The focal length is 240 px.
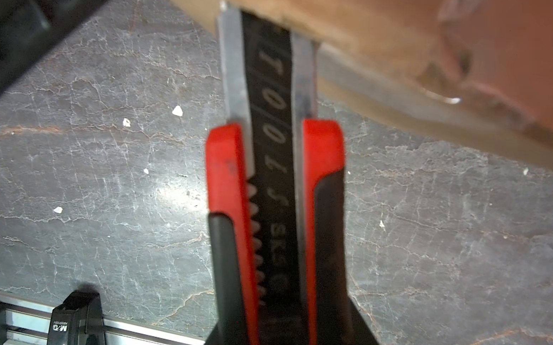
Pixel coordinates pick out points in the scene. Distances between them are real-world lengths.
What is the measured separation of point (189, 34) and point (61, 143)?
153 millimetres

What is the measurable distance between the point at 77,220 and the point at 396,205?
0.320 m

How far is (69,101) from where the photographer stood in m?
0.220

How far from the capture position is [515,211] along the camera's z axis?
0.739 feet

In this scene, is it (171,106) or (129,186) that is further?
(129,186)

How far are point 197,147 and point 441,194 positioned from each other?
0.776 feet

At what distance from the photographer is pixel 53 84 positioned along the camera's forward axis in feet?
0.714

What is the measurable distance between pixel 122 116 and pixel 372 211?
0.247 meters

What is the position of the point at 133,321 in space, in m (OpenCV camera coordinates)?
(-0.163, 0.161, 0.280)

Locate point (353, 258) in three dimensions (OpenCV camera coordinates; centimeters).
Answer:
(8.1, 8.5, 24.7)

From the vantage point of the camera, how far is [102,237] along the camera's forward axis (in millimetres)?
254

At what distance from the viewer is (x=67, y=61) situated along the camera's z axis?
21.2 centimetres

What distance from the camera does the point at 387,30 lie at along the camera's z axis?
0.044m

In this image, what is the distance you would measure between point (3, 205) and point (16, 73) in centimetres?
29.8

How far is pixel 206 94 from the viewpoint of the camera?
0.698 ft

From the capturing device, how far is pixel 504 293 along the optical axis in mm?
249

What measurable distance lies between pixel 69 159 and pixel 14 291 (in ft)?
0.565

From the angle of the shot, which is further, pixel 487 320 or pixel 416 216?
pixel 487 320

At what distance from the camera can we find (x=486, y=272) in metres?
0.244

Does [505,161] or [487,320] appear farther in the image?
[487,320]

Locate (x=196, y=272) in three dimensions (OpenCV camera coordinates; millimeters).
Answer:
(-86, 101, 260)
